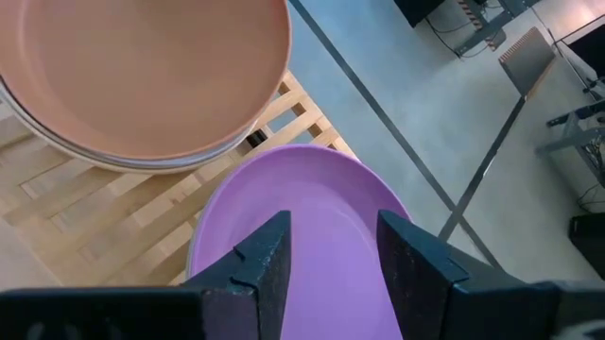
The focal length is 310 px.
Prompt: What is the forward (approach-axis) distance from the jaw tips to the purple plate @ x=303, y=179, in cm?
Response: approximately 13.3 cm

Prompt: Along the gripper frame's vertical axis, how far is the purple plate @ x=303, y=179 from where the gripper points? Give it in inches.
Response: 1.5 in down

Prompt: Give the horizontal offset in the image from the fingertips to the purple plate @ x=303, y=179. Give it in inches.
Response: 0.5 in left

